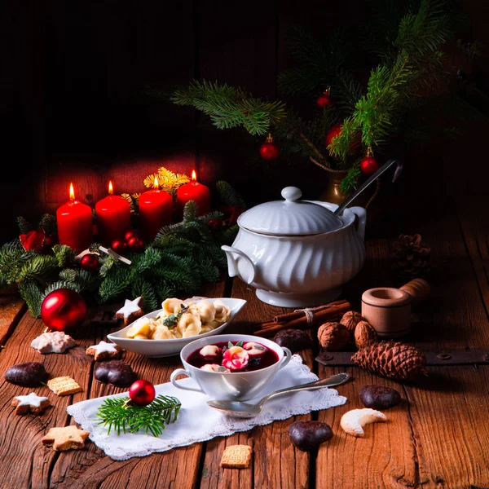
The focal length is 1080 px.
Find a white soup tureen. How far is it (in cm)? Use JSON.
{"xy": [297, 250], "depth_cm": 186.1}
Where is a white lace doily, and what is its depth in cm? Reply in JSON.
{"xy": [206, 416], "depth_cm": 154.1}
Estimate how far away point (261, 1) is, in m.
2.258
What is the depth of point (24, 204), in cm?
222.9
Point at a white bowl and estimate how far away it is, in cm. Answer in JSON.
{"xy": [177, 343], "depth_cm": 169.3}
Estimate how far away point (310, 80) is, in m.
2.237
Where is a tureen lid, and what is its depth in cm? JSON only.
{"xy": [289, 217], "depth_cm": 186.9}
